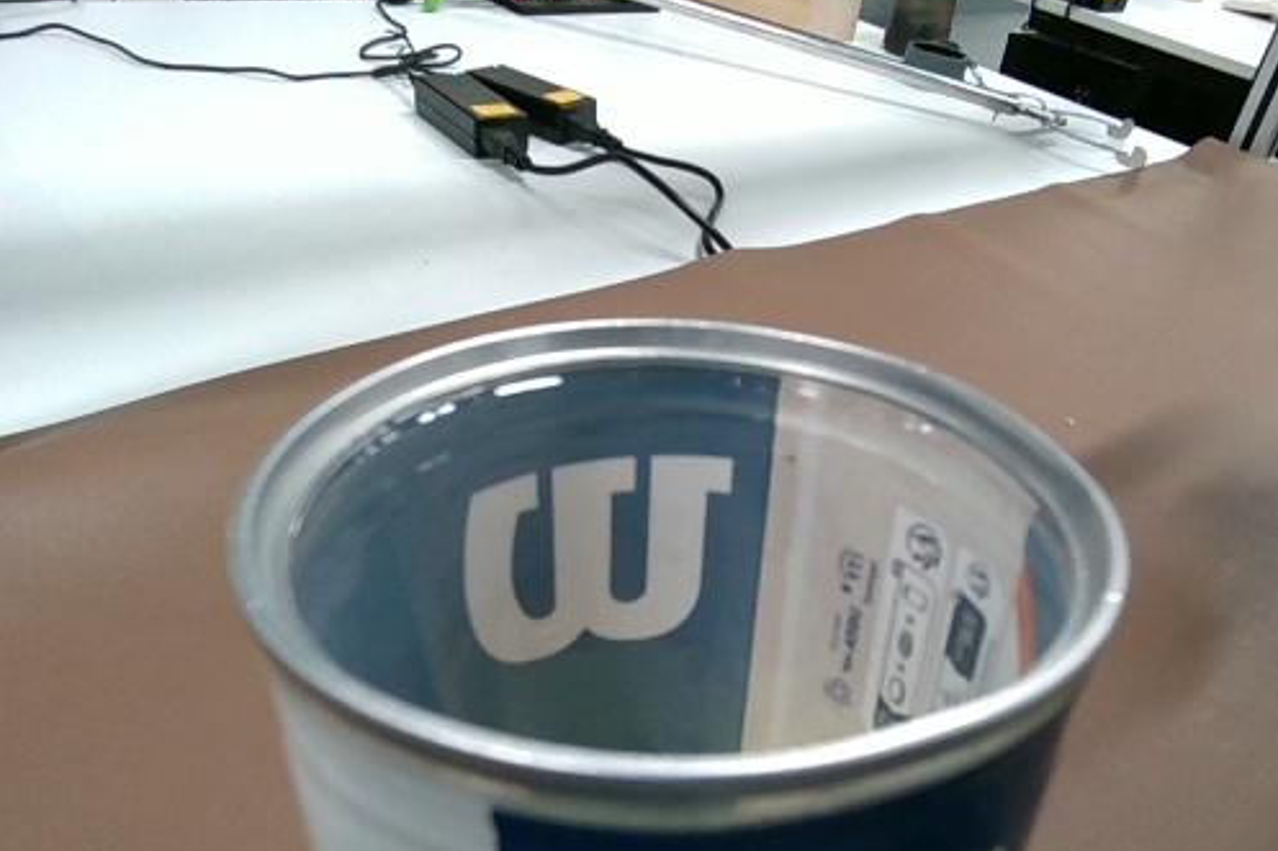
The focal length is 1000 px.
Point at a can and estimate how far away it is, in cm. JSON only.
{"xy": [680, 772], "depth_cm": 7.1}
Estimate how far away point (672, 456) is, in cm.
13.2
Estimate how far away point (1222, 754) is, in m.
0.36
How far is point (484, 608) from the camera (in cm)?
12.9
